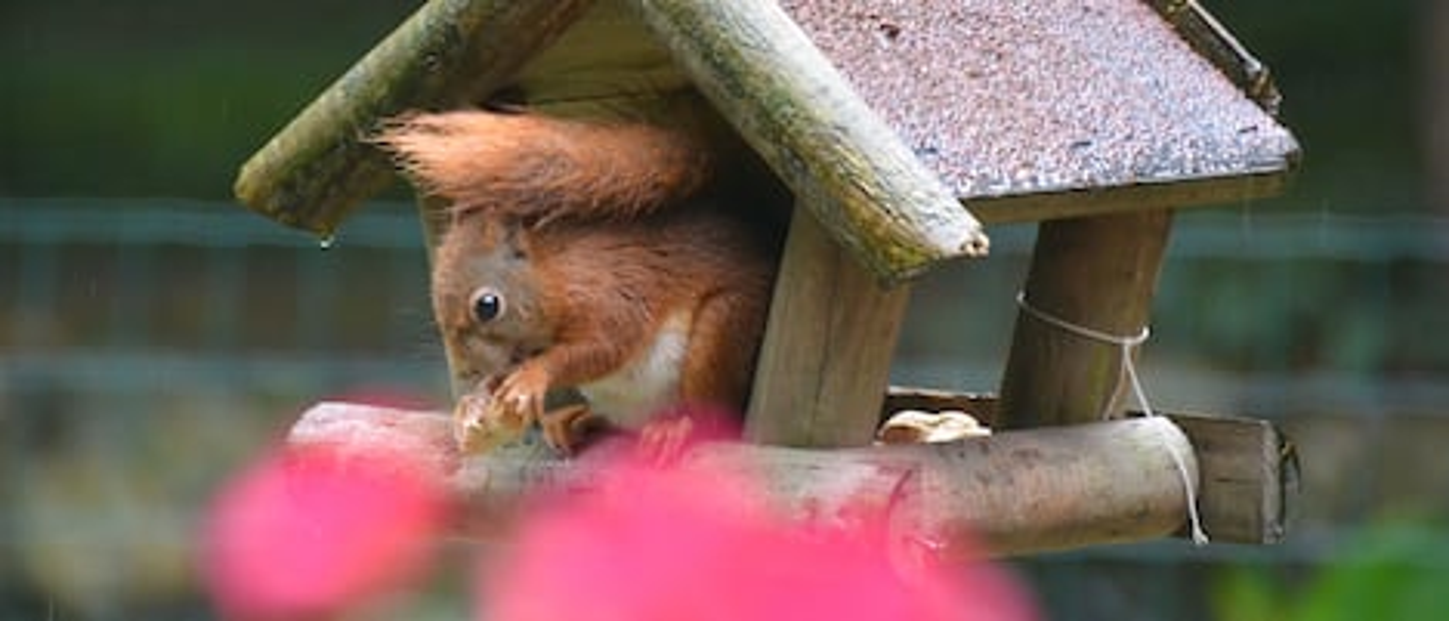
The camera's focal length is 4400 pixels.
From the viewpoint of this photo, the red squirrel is seven feet away.
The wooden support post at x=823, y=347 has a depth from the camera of six feet.
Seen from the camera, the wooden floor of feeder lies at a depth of six feet.
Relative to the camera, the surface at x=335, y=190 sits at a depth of seven feet.
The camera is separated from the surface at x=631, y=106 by seven feet.
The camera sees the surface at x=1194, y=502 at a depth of seven feet.
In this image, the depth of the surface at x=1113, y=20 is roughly seven feet.
